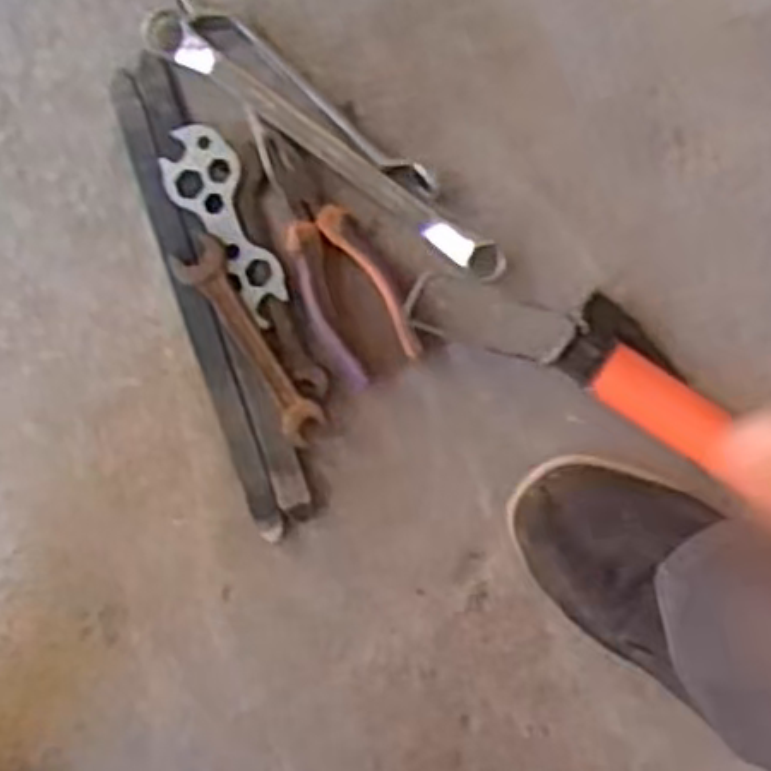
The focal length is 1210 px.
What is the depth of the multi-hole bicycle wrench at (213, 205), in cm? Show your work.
Edge pixels: (169, 133), (289, 300)
Actual size across the line of sight ≈ 12.1 cm
Apparent size = √((289 - 169)² + (300 - 133)²) = 206 px
Depth = focal length × actual size / apparent size = 1210 × 12.1 / 206 = 71.1 cm
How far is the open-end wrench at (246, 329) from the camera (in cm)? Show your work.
Edge pixels: (174, 258), (306, 447)
Actual size across the line of sight ≈ 13.6 cm
Apparent size = √((306 - 174)² + (447 - 258)²) = 231 px
Depth = focal length × actual size / apparent size = 1210 × 13.6 / 231 = 71.2 cm
